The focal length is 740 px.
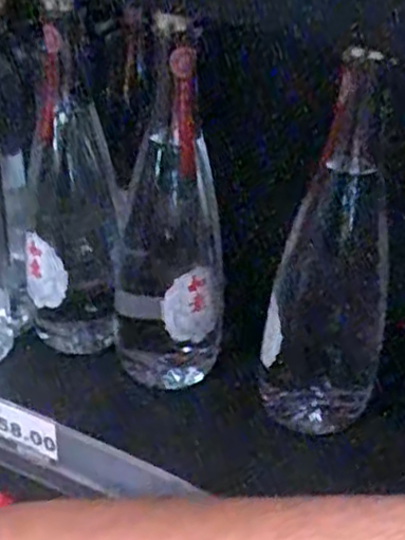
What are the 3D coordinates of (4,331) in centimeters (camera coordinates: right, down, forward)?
(-15.9, 4.9, 58.8)

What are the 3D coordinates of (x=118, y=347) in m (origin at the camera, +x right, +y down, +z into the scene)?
(-0.064, 0.059, 0.560)

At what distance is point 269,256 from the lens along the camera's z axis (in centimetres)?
48.1

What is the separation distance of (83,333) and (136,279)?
63 mm

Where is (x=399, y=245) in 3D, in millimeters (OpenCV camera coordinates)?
(121, -15, 462)

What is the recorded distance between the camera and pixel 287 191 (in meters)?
0.46

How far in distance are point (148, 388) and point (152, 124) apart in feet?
0.65

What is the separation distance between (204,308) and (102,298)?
94 millimetres

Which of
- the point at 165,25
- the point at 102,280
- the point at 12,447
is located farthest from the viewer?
the point at 102,280

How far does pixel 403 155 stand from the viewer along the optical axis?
0.43 metres

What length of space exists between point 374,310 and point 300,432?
0.336 feet

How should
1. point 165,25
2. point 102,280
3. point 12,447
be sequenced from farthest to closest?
point 102,280
point 12,447
point 165,25

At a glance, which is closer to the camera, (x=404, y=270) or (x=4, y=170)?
(x=404, y=270)

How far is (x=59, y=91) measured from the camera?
48.6cm

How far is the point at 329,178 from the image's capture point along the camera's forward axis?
0.44m

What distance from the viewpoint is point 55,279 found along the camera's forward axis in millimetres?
534

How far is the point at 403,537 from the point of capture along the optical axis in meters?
0.29

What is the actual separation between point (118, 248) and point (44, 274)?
0.06 meters

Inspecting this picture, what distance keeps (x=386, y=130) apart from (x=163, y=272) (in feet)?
0.62

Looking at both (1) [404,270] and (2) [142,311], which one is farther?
(2) [142,311]

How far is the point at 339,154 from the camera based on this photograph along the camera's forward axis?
1.424 feet

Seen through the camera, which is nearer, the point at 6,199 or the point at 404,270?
the point at 404,270

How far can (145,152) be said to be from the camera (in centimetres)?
48.2
